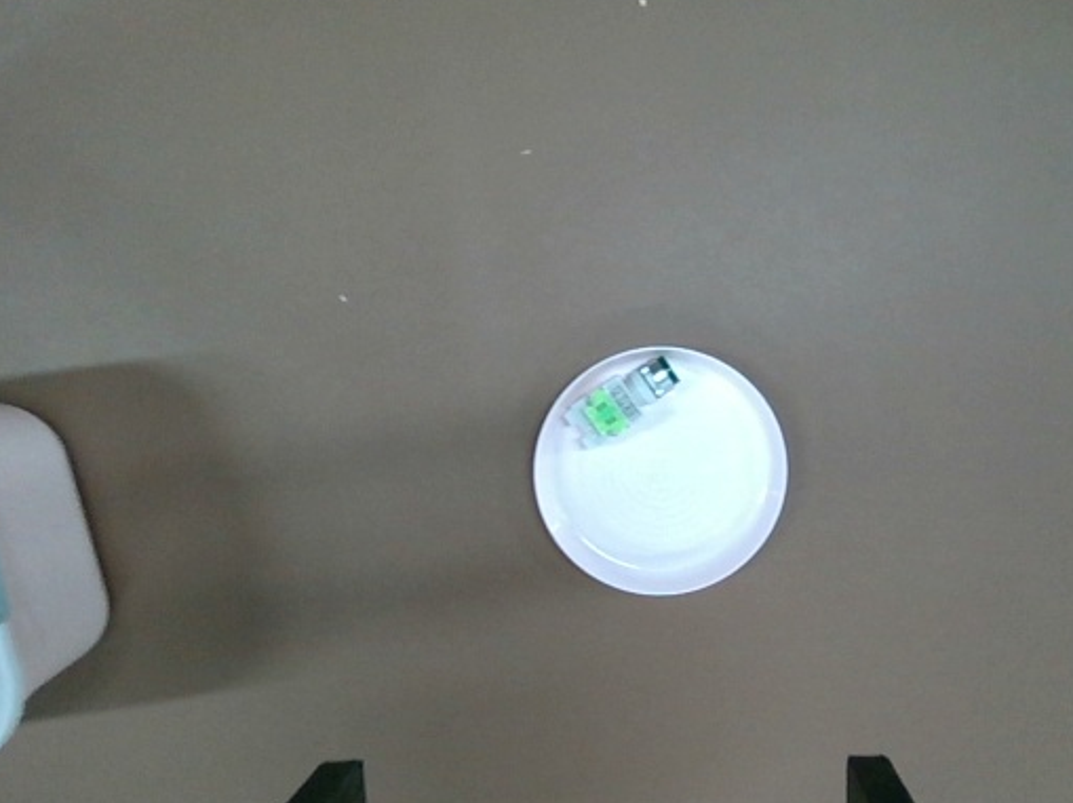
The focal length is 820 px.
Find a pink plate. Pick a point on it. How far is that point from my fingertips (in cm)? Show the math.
Where the fingertips would meet: at (606, 774), depth ≈ 16.4 cm
Pink plate: at (679, 504), depth ≈ 61.7 cm
Ahead = object depth - fingertip depth = 61.7 - 16.4 = 45.3 cm
Right of the fingertips ≈ 2.6 cm
Down from the fingertips ≈ -3.9 cm
Distance = √(ahead² + right² + down²) = √(45.3² + 2.6² + (-3.9)²) = 45.5 cm
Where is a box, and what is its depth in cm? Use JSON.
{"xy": [34, 549], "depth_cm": 52.9}
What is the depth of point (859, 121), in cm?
57.6
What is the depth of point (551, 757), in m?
0.65
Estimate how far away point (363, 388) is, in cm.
59.7
